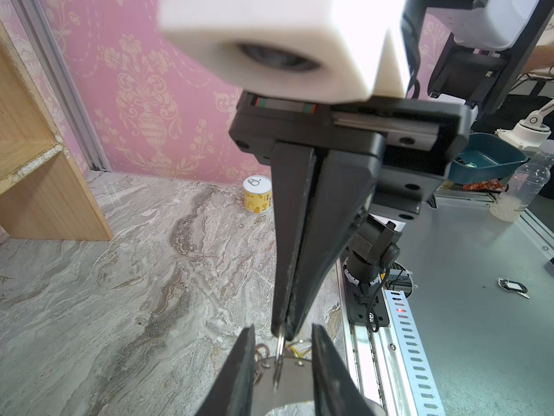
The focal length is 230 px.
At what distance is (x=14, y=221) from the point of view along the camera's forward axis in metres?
0.48

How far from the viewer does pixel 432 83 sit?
1.125 feet

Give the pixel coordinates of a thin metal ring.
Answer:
(279,356)

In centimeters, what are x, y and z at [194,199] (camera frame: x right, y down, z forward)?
(-22.2, -2.2, 63.6)

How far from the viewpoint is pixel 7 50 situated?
30.2 centimetres

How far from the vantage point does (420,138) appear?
0.09 meters

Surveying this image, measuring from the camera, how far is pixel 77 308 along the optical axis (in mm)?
409

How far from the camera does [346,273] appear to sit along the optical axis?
18.33 inches

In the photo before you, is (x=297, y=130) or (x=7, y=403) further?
(x=7, y=403)

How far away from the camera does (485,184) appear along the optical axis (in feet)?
2.33

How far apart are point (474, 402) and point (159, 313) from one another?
0.50m

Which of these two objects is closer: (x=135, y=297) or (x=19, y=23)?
(x=135, y=297)

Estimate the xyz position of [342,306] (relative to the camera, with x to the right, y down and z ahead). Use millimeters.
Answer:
(122, 169, 430)

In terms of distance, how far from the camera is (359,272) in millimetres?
427

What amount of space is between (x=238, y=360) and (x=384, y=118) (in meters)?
0.10

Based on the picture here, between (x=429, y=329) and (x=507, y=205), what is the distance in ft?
1.51

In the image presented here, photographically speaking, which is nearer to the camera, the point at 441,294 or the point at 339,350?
the point at 339,350

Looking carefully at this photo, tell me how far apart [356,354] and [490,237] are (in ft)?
1.59
